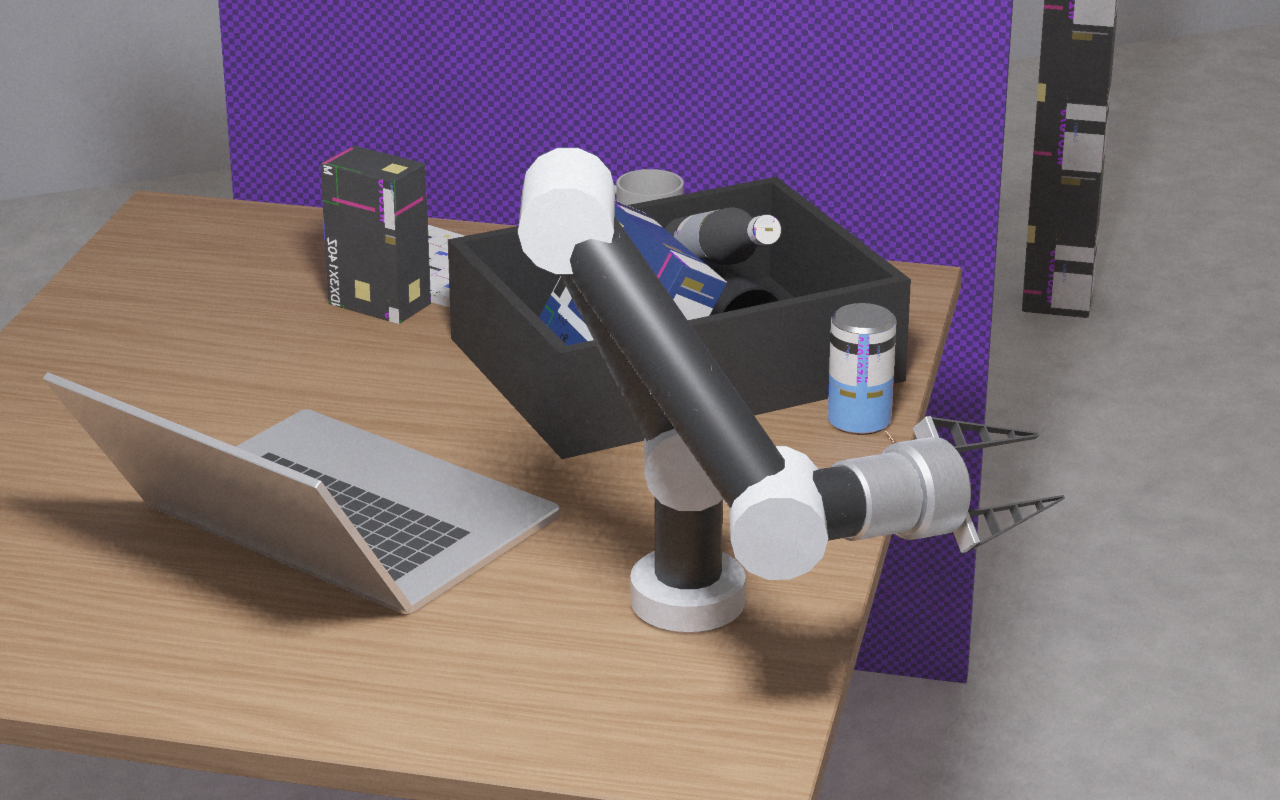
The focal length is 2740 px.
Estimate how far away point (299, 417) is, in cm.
281.7
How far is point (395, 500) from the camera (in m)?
2.67
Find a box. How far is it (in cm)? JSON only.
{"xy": [376, 233], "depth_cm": 299.7}
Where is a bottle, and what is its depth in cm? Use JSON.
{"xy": [724, 235], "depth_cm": 288.0}
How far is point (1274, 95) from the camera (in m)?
5.80
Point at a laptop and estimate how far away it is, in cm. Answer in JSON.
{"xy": [294, 513], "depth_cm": 243.4}
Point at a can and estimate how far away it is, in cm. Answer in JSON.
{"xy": [861, 368], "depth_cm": 276.9}
